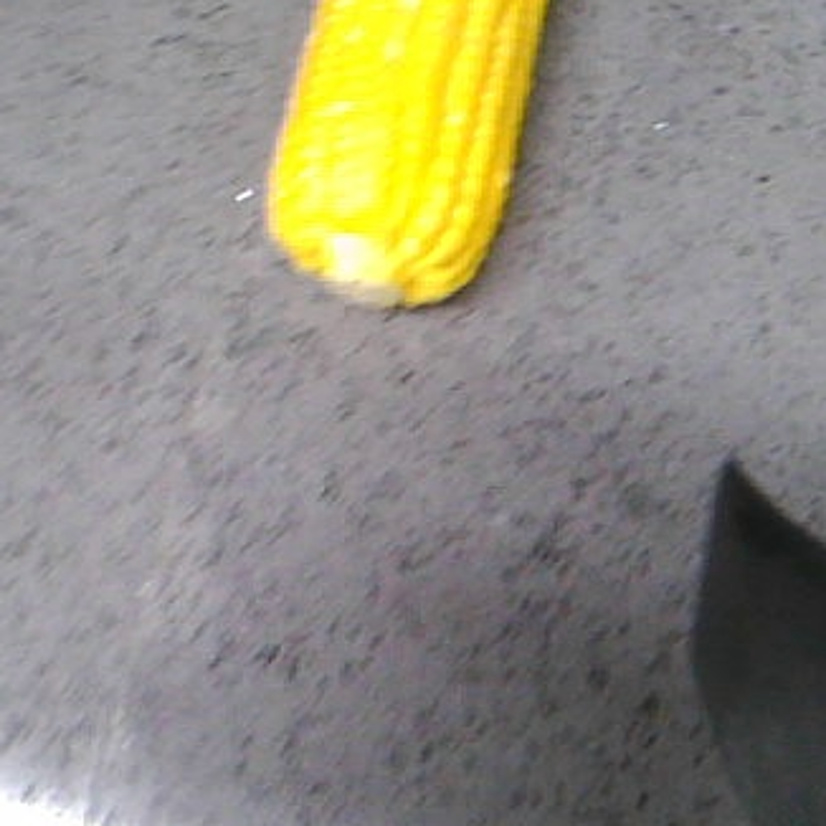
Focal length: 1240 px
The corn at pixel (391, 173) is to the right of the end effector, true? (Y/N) Y
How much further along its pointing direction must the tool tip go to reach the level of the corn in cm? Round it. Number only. 15
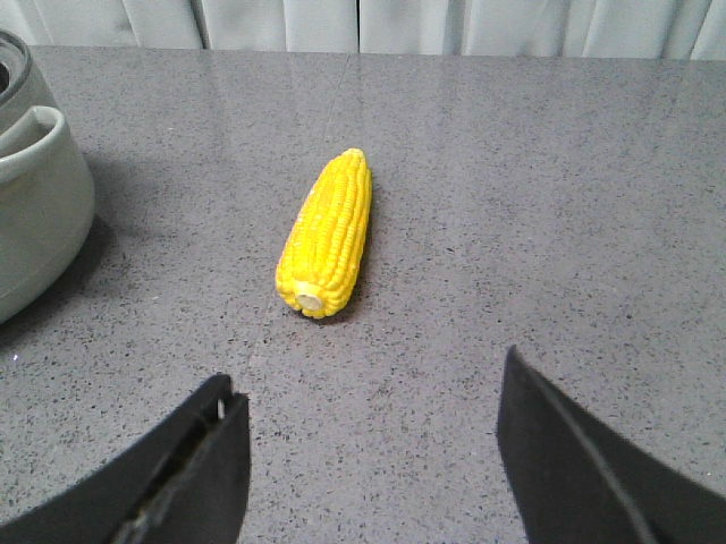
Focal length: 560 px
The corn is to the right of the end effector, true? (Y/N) N
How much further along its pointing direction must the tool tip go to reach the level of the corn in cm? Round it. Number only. 22
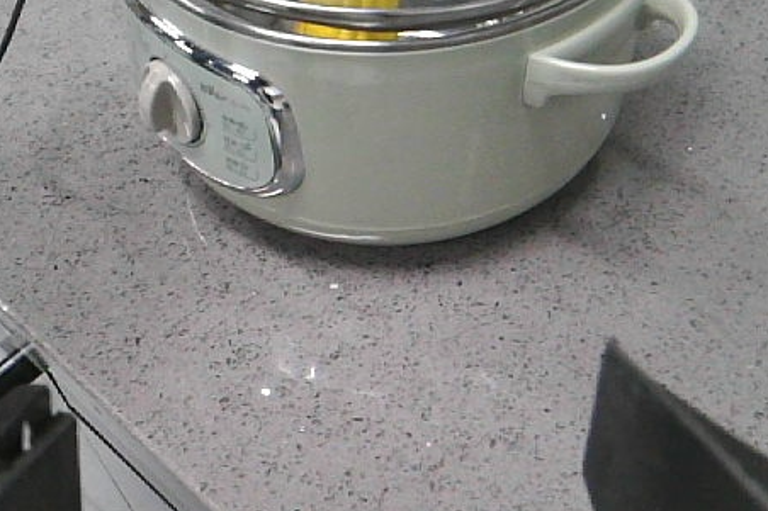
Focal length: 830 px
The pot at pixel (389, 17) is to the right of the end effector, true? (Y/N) Y
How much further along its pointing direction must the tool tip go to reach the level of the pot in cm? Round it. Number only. 21
